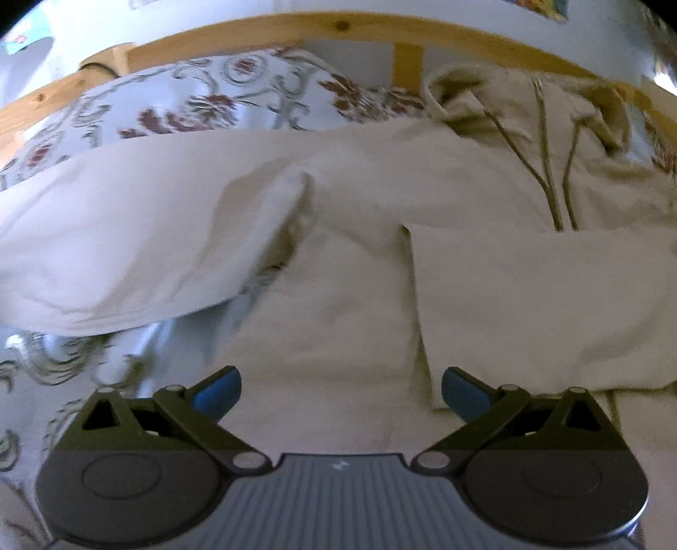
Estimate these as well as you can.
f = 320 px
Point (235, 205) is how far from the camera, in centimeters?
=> 23.3 cm.
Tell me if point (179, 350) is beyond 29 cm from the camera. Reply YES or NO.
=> NO.
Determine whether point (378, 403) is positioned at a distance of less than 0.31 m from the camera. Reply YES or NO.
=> YES.
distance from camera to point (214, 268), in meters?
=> 0.195 m.
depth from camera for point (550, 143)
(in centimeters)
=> 27.3 cm.
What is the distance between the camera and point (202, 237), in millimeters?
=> 211 mm.
